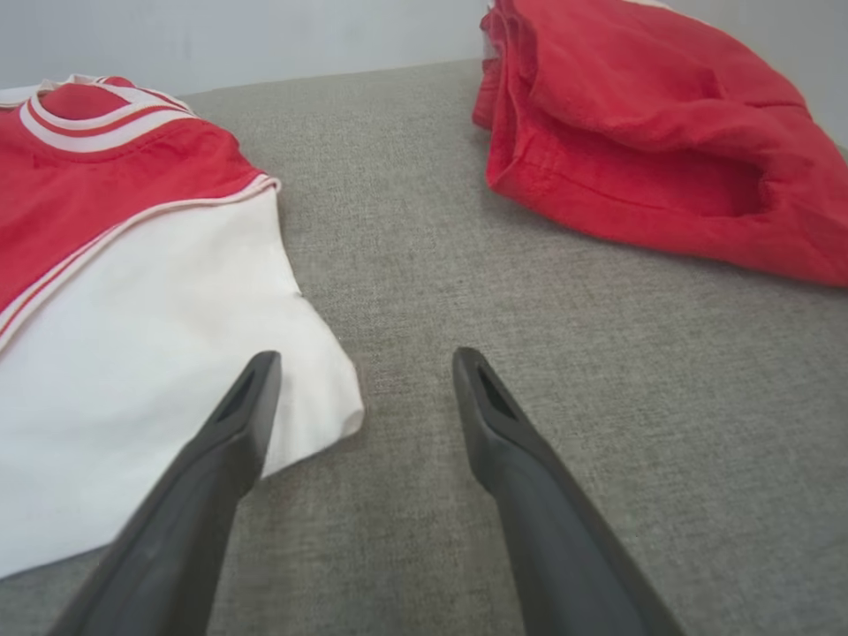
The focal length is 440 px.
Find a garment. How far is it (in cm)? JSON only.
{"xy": [662, 147], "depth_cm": 14.4}
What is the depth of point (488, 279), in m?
0.153
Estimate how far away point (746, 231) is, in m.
0.140
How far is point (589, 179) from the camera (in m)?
0.154
